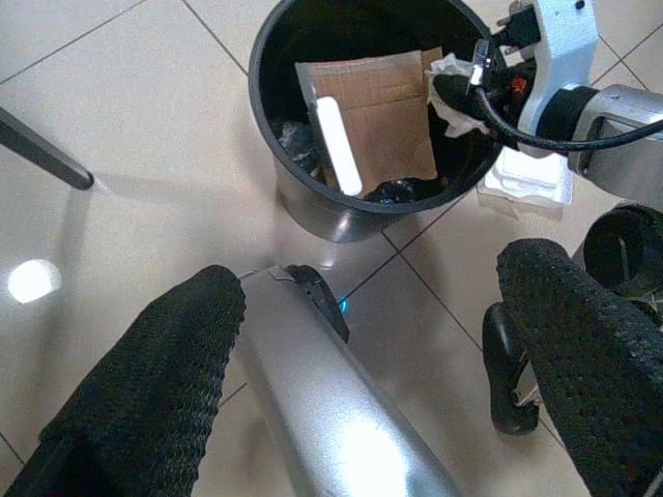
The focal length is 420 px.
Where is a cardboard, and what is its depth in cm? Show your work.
Pixel: (380, 95)
Endpoints: (368, 58), (382, 182)
Span in the image = sqrt((382 - 368)^2 + (182 - 58)^2) = 125 px
Real span: about 14.4 cm
Depth = focal length * real span / span in the image = 420 * 14.4 / 125 = 48.4 cm
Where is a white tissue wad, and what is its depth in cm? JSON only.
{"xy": [523, 178], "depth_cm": 68.1}
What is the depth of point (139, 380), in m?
0.06
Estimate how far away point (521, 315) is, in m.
0.09
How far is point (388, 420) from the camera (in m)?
0.19
